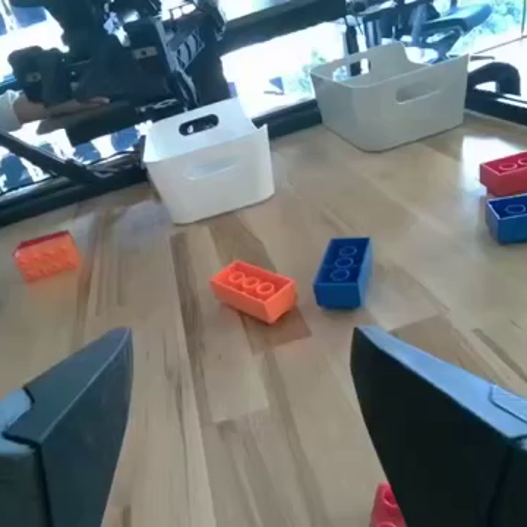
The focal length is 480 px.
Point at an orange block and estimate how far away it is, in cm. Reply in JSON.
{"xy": [259, 292], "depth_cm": 35.3}
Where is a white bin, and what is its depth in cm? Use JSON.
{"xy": [211, 163], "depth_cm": 50.5}
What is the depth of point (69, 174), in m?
0.711
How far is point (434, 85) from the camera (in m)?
0.526
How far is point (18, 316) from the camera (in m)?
0.470
